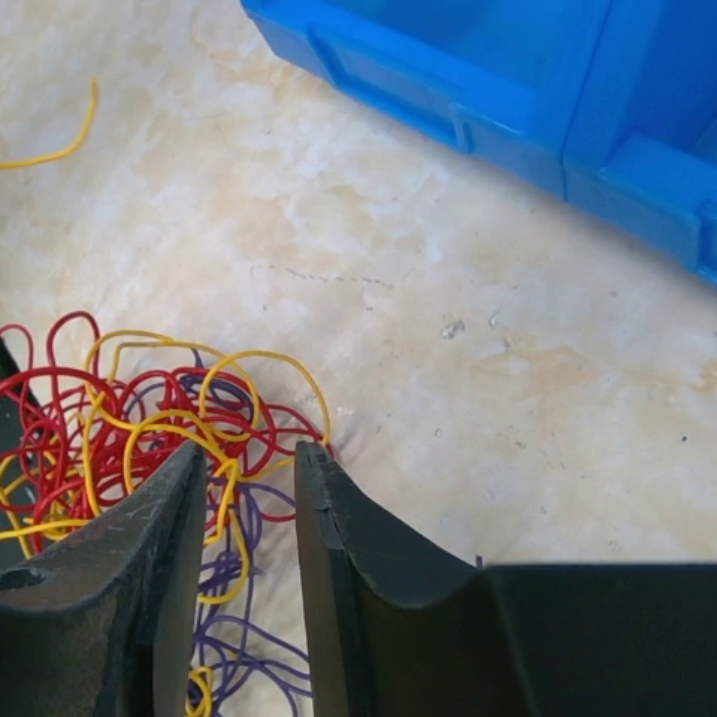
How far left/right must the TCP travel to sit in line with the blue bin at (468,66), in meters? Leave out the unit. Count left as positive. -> -0.069
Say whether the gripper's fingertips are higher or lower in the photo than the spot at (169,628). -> higher
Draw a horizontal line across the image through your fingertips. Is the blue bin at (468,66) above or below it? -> above
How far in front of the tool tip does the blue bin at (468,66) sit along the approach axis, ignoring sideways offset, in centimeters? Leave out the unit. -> 12.7
